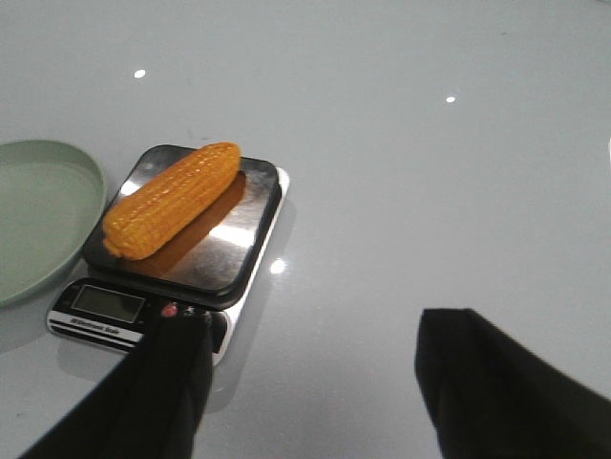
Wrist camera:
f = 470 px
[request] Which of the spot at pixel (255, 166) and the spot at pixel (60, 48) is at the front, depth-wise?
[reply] The spot at pixel (255, 166).
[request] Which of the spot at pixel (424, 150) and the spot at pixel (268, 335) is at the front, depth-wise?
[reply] The spot at pixel (268, 335).
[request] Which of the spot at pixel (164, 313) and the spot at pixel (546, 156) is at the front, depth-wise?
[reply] The spot at pixel (164, 313).
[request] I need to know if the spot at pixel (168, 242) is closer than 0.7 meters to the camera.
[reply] Yes.
